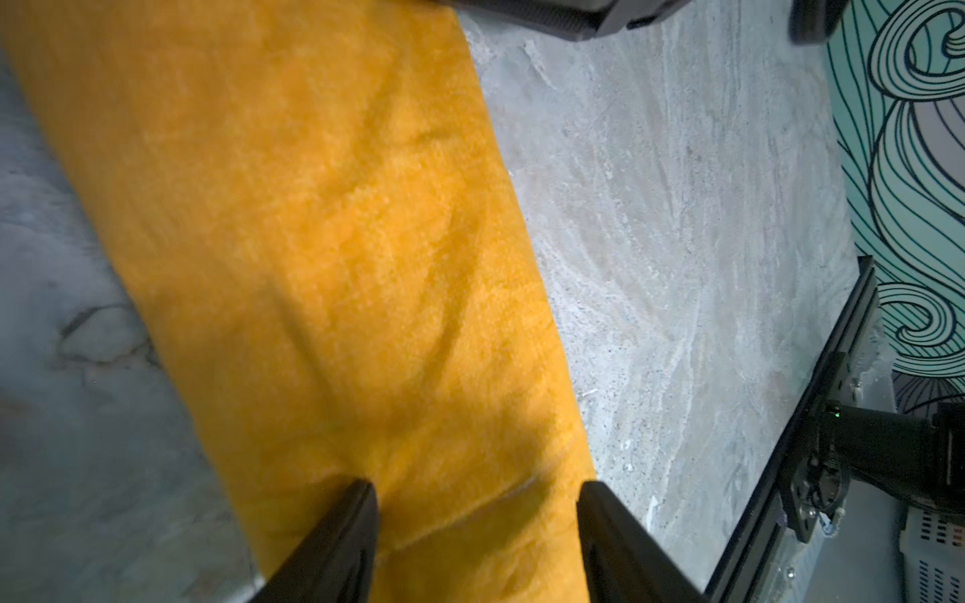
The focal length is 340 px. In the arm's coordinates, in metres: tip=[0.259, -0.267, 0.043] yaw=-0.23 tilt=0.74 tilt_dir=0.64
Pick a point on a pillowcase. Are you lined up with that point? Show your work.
Pillowcase: at (323, 235)
Spot straight below the gripper: (455, 474)
Gap right in the image ≈ -0.040 m
Gap up in the image ≈ 0.068 m
Image right, in the arm's axes = (cos(yaw), sin(yaw)) = (cos(-0.23), sin(-0.23)) = (0.974, -0.228)
Image up, in the arm's axes = (-sin(yaw), cos(yaw)) = (0.228, 0.974)
Move = gap right * image right + gap up * image up = -0.040 * (0.974, -0.228) + 0.068 * (0.228, 0.974) = (-0.023, 0.075) m
New position = tip + move = (0.259, -0.267) + (-0.023, 0.075) = (0.236, -0.192) m
Distance to move = sqrt((-0.023)^2 + 0.075^2) = 0.078 m
Lined up (within 0.02 m)? 0.078 >= 0.02, so no
